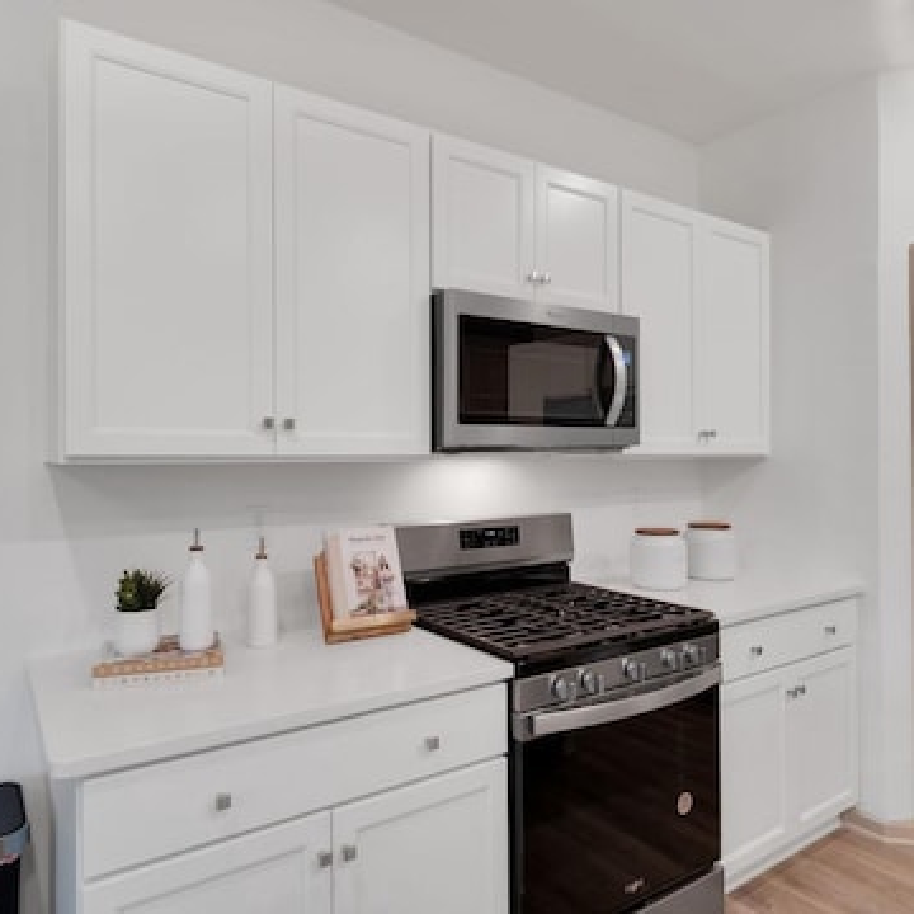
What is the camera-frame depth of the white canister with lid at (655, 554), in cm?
241.0
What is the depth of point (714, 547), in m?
2.566
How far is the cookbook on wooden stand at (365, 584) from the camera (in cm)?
183.3
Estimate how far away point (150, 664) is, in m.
1.490
